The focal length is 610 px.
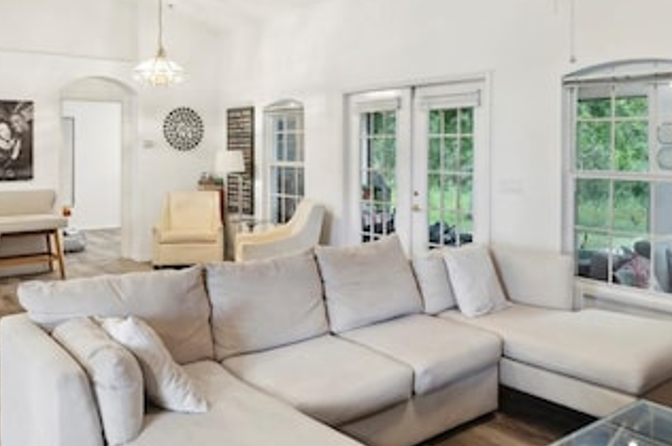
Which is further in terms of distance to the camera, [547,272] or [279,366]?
[547,272]

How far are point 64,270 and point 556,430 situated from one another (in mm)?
5843

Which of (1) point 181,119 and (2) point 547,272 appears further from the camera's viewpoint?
(1) point 181,119

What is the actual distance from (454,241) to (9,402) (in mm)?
3637

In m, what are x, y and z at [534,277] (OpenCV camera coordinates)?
(1.25, 0.33, 3.85)

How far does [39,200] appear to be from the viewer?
23.3ft

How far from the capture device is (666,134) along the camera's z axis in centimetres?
379

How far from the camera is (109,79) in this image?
7.68 m

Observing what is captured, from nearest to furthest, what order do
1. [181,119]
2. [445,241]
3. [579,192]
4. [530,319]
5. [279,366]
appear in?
[279,366], [530,319], [579,192], [445,241], [181,119]

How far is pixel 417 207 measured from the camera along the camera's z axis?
551 centimetres

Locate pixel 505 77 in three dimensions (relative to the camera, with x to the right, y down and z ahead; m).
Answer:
(1.30, -1.13, 4.55)

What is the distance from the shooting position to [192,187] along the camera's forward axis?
27.8 ft

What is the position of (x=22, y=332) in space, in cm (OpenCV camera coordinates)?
(-119, 41, 236)

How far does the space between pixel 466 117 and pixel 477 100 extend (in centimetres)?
20

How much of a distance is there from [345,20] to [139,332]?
14.9ft

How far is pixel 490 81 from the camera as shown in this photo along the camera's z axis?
4653 mm

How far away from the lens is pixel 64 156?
420 inches

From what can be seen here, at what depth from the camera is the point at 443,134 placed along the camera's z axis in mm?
5233

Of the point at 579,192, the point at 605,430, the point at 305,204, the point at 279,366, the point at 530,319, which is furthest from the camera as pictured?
the point at 305,204

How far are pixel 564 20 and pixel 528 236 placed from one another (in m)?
1.58

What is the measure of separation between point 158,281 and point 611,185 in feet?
9.89

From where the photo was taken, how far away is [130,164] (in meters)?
8.08

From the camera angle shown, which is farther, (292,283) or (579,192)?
(579,192)
